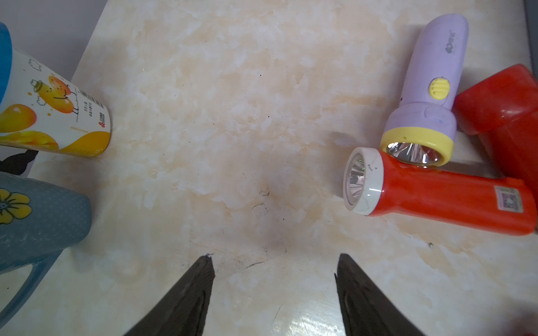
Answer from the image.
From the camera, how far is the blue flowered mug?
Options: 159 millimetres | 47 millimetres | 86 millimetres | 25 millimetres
159 millimetres
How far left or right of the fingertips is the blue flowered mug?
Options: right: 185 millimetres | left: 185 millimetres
left: 185 millimetres
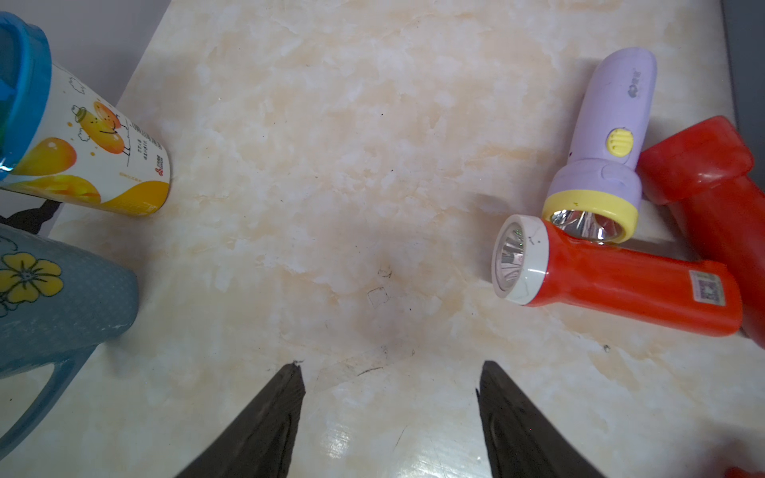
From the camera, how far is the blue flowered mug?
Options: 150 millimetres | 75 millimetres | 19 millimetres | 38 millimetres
150 millimetres
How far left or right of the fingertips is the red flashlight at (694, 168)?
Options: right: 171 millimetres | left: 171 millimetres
right: 171 millimetres
